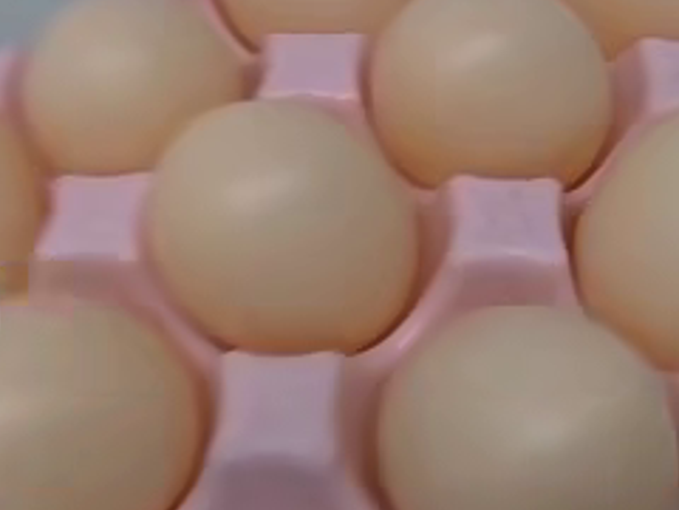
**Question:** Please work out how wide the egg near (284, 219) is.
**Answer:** 0.041 m

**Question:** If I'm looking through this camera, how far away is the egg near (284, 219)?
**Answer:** 0.159 m

